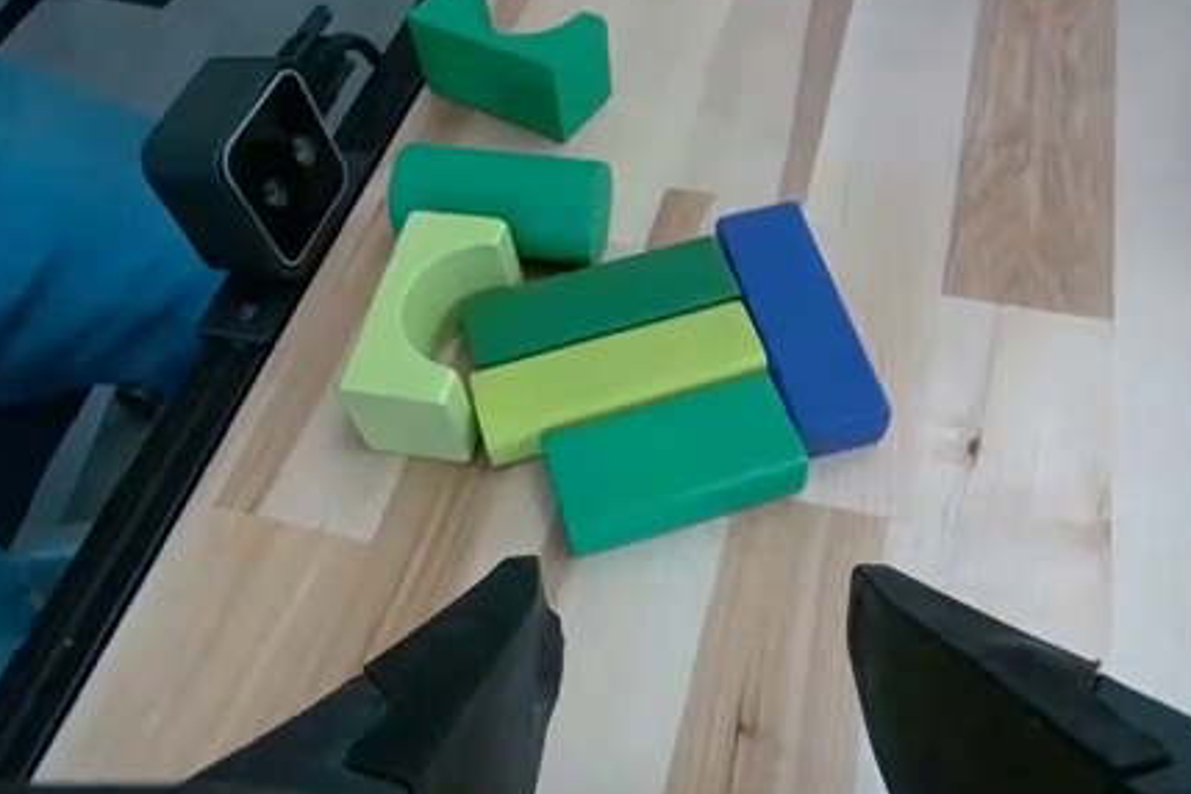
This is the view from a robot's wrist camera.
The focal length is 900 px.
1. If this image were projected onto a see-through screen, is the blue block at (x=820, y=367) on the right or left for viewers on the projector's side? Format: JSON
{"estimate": "right"}
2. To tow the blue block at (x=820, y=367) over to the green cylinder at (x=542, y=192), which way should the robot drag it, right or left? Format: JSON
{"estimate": "left"}
